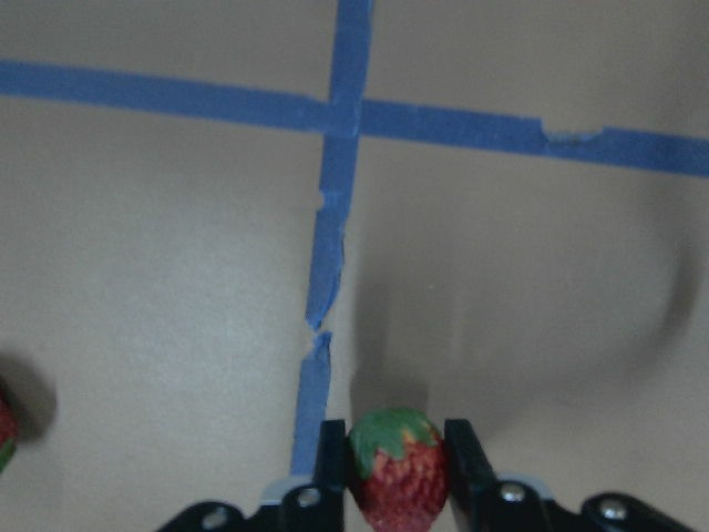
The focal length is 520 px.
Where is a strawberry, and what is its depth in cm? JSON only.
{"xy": [397, 482], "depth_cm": 12.8}
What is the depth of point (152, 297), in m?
0.162
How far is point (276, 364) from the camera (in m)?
0.163
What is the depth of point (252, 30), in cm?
14.1
